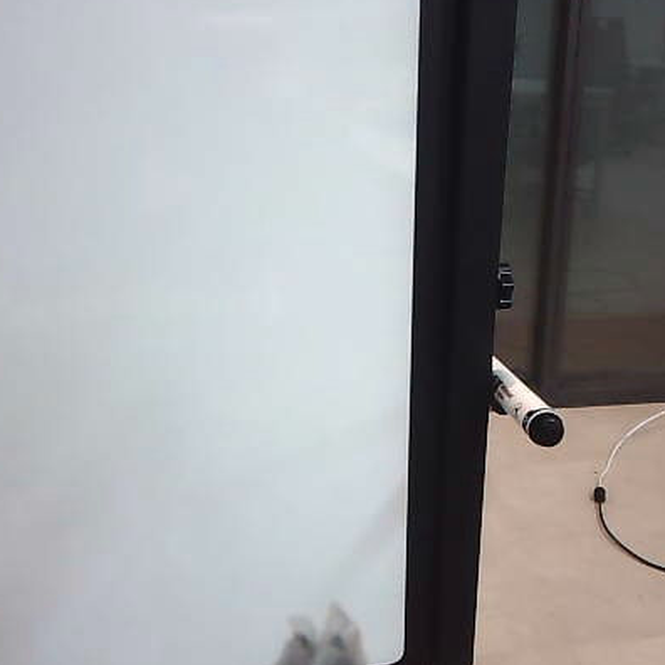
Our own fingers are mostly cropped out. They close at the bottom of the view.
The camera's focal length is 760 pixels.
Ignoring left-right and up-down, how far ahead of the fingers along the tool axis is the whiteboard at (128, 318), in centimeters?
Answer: Still 22.9 centimeters.
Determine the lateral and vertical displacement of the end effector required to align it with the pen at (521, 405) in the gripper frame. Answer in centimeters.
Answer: Shift 6.3 centimeters right and 11.5 centimeters down.
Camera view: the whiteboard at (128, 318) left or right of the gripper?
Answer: The answer is left.
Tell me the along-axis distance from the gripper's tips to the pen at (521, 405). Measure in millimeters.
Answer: Still 213 millimeters.
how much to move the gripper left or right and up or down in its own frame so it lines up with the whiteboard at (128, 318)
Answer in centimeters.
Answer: Move 11.0 centimeters left and 8.2 centimeters down.
